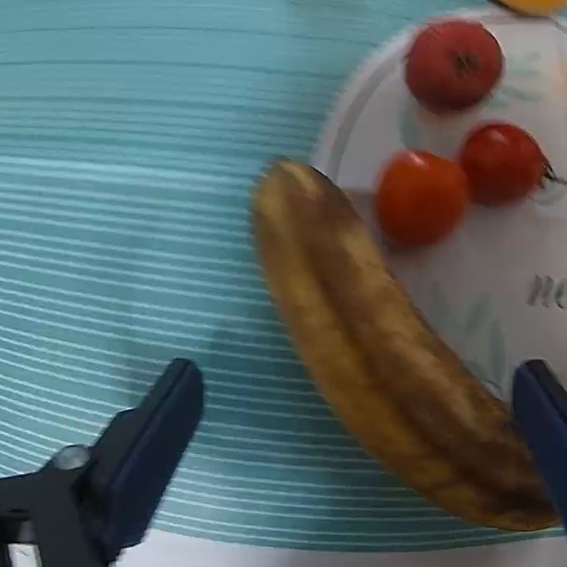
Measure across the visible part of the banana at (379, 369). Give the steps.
Real size ≈ 3.1 cm
Edges: (331, 406), (432, 330)
Apparent size = √((432 − 331)² + (406 − 330)²) = 126 px
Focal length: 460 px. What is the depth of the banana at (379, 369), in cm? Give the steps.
Depth = focal length × real size ÷ apparent size = 460 × 3.1 ÷ 126 = 11.3 cm
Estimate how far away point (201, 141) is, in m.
0.143
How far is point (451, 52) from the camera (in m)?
0.132
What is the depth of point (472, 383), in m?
0.111
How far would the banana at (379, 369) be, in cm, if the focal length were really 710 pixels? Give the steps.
Depth = focal length × real size ÷ apparent size = 710 × 3.1 ÷ 126 = 17.5 cm
